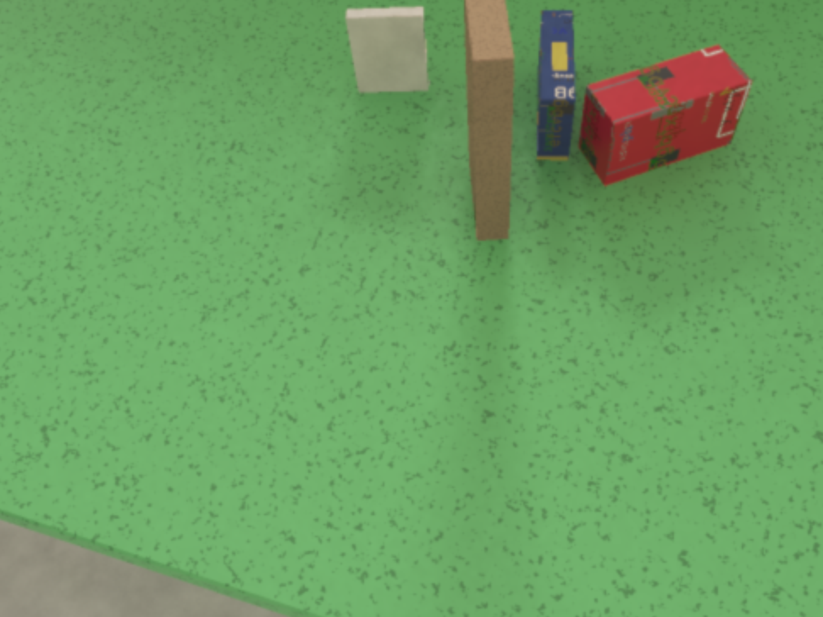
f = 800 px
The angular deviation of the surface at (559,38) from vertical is 90°.
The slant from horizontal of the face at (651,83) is 0°.
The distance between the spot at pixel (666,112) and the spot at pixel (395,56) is 233 mm.
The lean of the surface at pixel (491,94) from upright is 0°.
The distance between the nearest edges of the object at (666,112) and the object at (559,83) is 8 mm.
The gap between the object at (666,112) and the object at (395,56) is 146 mm.
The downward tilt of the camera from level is 56°.
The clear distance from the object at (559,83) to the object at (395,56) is 96 mm.
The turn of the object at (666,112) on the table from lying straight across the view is 20°.
